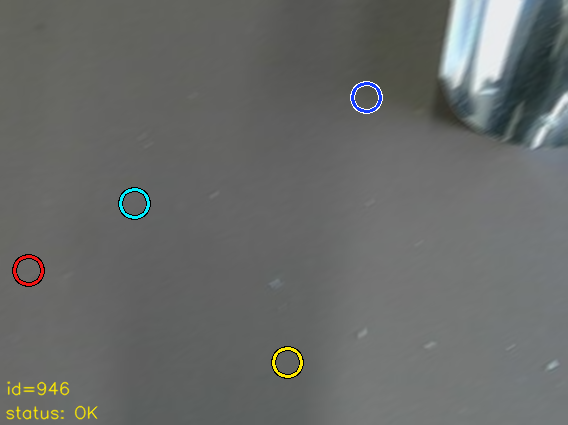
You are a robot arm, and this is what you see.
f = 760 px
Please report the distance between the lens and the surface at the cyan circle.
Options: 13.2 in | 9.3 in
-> 13.2 in
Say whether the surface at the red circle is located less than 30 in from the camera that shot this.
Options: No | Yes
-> Yes
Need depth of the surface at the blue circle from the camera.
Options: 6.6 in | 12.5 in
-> 12.5 in
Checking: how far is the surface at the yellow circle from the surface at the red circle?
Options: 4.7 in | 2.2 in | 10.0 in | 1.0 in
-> 4.7 in
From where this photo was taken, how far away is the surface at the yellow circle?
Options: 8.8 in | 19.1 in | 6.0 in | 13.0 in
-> 13.0 in
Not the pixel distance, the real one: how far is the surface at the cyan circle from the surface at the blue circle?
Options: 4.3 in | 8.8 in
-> 4.3 in
